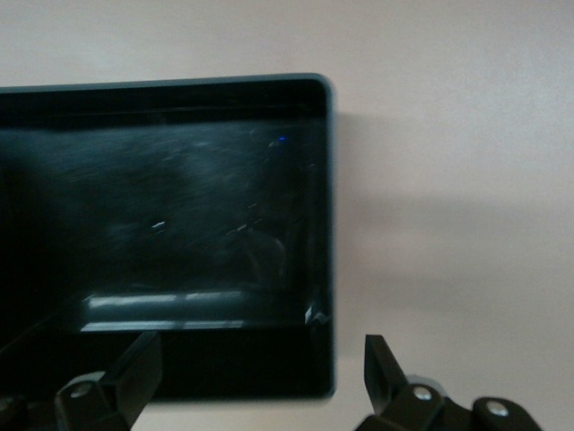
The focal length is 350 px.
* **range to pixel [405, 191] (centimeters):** 32.5
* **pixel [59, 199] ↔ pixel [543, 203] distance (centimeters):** 46.0
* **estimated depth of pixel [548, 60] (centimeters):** 29.9
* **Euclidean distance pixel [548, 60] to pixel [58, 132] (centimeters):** 44.0
